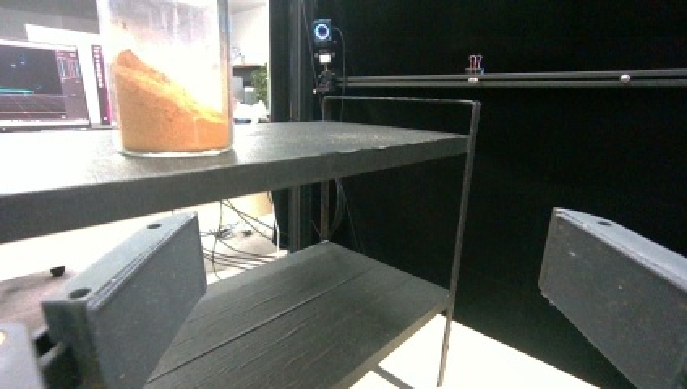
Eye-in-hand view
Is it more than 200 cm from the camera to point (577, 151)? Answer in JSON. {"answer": false}
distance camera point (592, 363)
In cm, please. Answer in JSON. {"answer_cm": 101}
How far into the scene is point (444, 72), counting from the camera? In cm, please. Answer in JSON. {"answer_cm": 117}
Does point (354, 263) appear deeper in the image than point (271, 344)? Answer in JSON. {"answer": true}
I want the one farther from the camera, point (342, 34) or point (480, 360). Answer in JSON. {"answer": "point (342, 34)"}
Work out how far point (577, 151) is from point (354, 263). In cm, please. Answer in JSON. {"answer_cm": 84}
